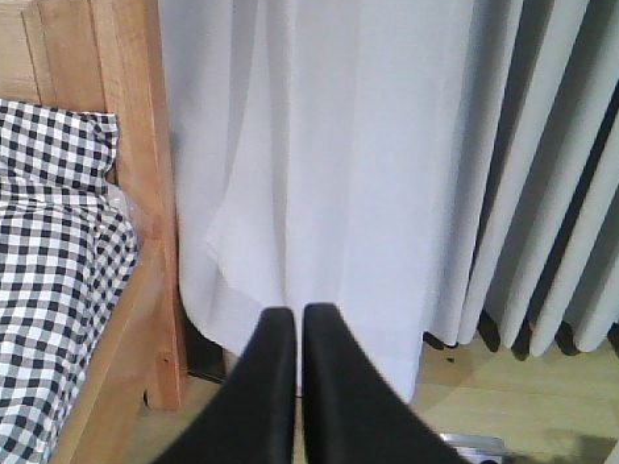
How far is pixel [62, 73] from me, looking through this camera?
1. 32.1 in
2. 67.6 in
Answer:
1. 32.1 in
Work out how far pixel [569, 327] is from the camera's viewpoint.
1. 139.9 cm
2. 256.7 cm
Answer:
1. 139.9 cm
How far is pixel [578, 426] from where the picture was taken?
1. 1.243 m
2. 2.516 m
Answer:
1. 1.243 m
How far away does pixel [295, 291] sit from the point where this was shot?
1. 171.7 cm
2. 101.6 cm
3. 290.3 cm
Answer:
2. 101.6 cm
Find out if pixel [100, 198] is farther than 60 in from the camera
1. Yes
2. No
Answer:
2. No
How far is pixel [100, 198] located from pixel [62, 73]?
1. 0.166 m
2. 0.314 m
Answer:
1. 0.166 m
